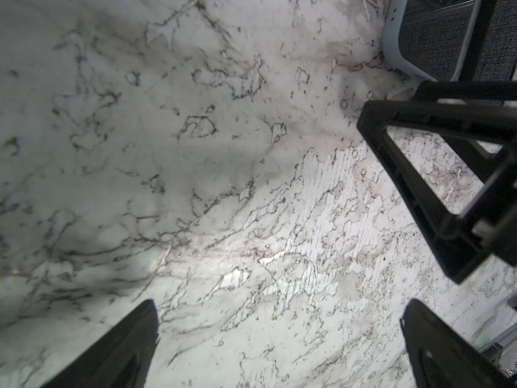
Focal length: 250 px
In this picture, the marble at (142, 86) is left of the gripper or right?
The answer is left.
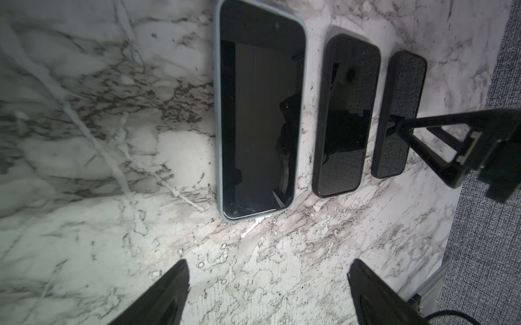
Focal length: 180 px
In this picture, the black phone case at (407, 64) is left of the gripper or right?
The answer is right.
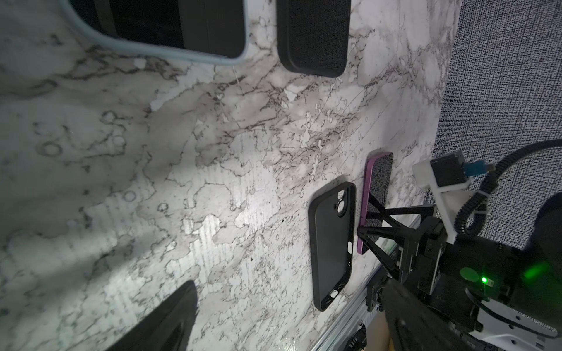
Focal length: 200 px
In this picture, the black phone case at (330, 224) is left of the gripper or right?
The answer is right.
